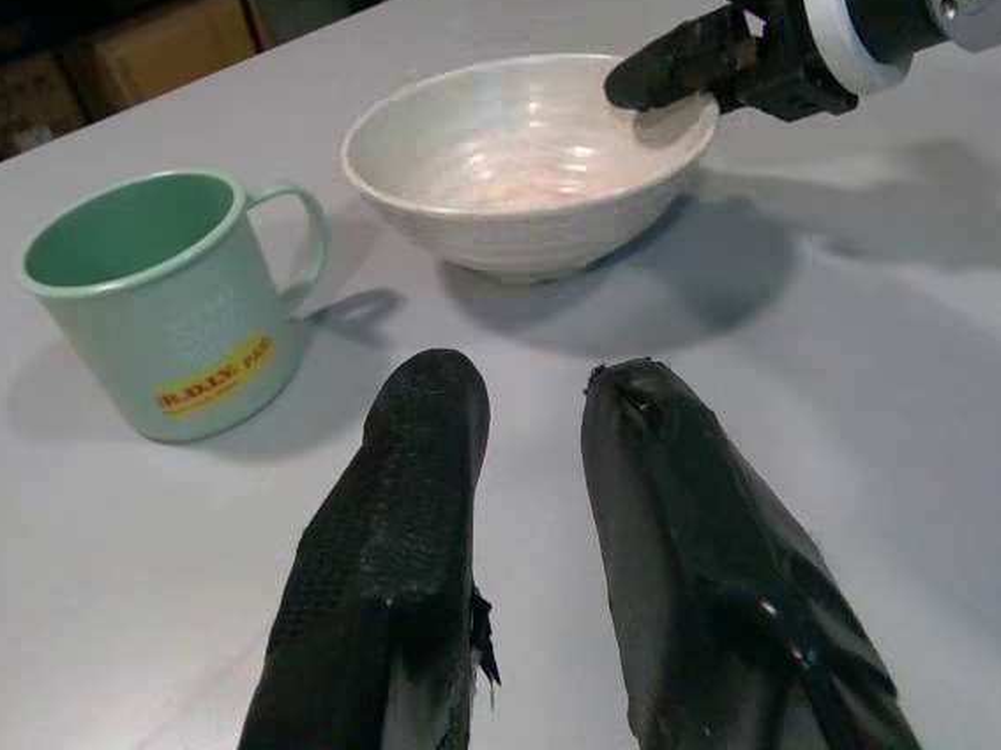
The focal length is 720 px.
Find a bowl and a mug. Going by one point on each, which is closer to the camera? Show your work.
Bowl: pixel (505, 166), depth ≈ 37.2 cm
Mug: pixel (149, 272), depth ≈ 23.3 cm
Depths: 23.3 < 37.2
Closer: mug
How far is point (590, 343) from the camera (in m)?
0.293
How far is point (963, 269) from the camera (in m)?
0.295
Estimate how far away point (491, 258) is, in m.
0.288
